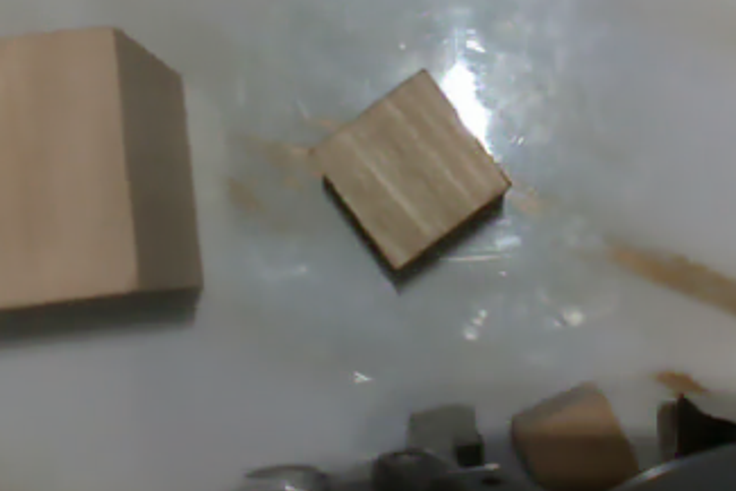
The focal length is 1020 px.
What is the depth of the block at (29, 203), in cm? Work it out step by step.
Real size: about 4.9 cm
Edge pixels: (13, 39), (40, 302)
Size in the image = sqrt((40 - 13)^2 + (302 - 39)^2) = 264 px
Distance = focal length * real size / size in the image = 1020 * 4.9 / 264 = 18.9 cm
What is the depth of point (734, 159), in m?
0.231
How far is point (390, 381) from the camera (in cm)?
22.9
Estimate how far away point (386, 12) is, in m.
0.237
